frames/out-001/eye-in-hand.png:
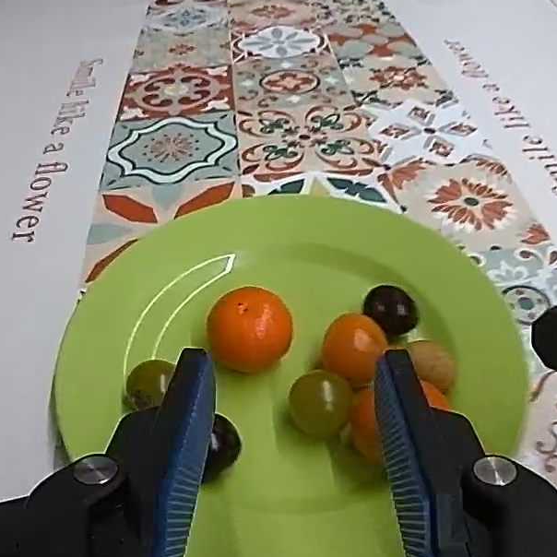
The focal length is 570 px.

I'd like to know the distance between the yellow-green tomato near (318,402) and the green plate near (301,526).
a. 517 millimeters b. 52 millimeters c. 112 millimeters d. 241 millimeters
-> b.
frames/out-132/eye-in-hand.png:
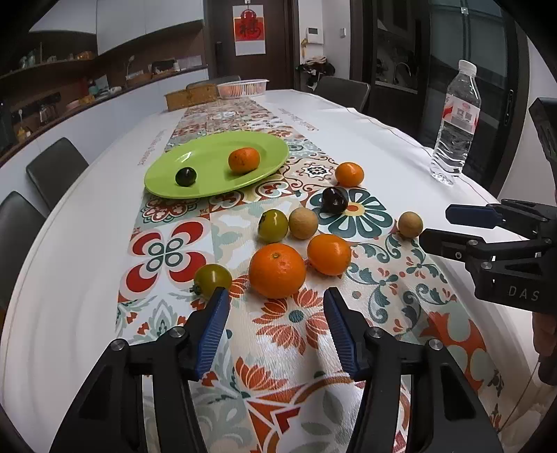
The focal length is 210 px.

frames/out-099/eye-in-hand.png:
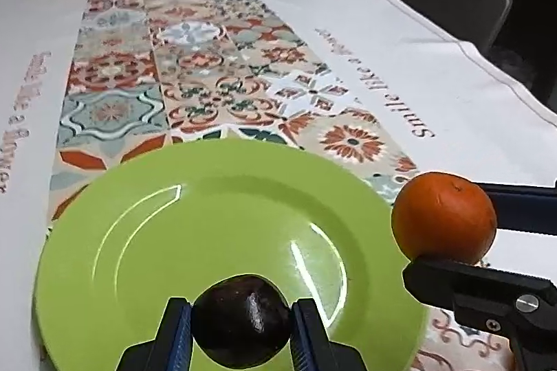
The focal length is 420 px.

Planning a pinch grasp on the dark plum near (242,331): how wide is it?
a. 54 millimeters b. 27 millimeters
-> b.
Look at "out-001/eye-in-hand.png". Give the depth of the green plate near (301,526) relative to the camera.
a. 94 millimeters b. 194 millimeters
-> b.
